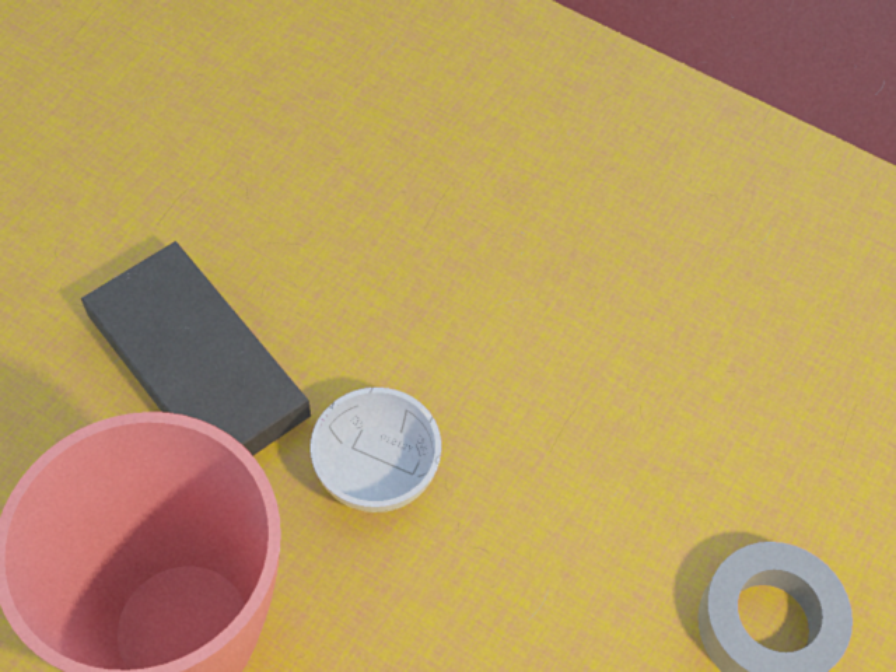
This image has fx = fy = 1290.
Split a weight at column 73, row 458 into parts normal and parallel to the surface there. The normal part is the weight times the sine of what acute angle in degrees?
6

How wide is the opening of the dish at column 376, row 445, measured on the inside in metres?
0.047

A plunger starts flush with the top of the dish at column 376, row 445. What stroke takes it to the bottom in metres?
0.019

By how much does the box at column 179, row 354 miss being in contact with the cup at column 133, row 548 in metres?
0.031

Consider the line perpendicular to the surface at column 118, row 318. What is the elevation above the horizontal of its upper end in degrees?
90

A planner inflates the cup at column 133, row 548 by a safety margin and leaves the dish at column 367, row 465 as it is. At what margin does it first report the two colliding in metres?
0.041

